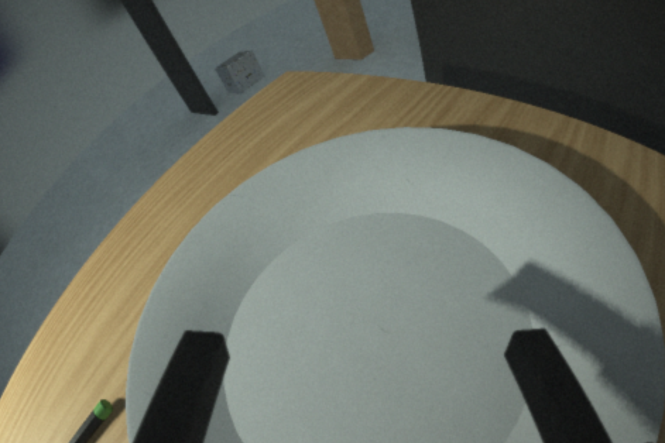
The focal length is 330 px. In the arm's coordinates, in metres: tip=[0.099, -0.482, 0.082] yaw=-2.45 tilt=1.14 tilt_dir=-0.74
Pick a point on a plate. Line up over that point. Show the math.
Plate: at (398, 339)
Going straight down, the gripper lands at: (391, 377)
Error right in the image ~ 0.004 m
Error up in the image ~ 0.016 m
Image right, in the arm's axes = (cos(yaw), sin(yaw)) = (cos(-2.45), sin(-2.45)) = (-0.770, -0.638)
Image up, in the arm's axes = (-sin(yaw), cos(yaw)) = (0.638, -0.770)
Move = error right * image right + error up * image up = 0.004 * (-0.770, -0.638) + 0.016 * (0.638, -0.770) = (0.007, -0.015) m
Goal = tip + move = (0.099, -0.482) + (0.007, -0.015) = (0.106, -0.497) m
Length of the move = sqrt(0.007**2 + (-0.015)**2) = 0.017 m
Lined up to begin with (within 0.02 m)? 0.017 < 0.02, so yes
